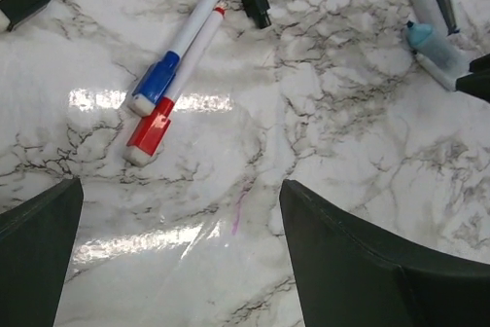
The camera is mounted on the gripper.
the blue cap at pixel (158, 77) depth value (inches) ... 8.3
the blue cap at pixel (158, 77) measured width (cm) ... 1.4
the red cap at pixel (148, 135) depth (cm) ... 20.7
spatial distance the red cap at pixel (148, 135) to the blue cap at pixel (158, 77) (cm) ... 3.3
